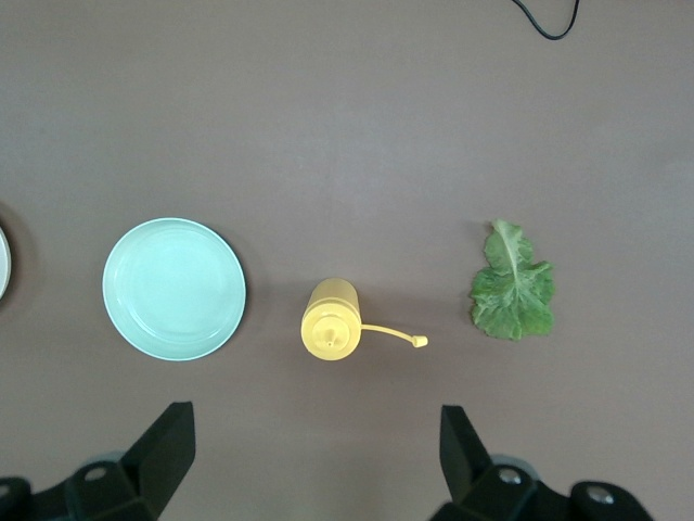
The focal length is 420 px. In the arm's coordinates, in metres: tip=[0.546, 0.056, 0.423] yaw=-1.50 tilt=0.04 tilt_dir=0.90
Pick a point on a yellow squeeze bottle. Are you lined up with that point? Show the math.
Yellow squeeze bottle: at (330, 319)
Where the gripper would land: (348, 278)
Gap right in the picture ≈ -0.016 m
Gap up in the picture ≈ -0.021 m
Picture right, in the arm's axes = (cos(yaw), sin(yaw)) = (cos(-1.50), sin(-1.50)) = (0.071, -0.997)
Picture up, in the arm's axes = (-sin(yaw), cos(yaw)) = (0.997, 0.071)
Move = gap right × picture right + gap up × picture up = -0.016 × (0.071, -0.997) + (-0.021) × (0.997, 0.071) = (-0.022, 0.014) m
Goal = tip + move = (0.546, 0.056) + (-0.022, 0.014) = (0.524, 0.070) m
Distance to move = √((-0.022)² + 0.014²) = 0.026 m
Lined up (within 0.02 m)? 0.026 ≥ 0.02, so no
